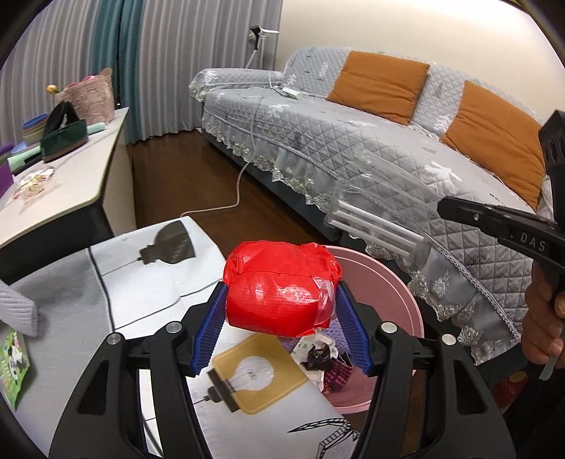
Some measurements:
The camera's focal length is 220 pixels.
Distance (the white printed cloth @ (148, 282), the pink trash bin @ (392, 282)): 34 cm
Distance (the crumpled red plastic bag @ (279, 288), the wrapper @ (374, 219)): 46 cm
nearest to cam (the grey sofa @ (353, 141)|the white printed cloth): the white printed cloth
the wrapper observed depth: 51 cm
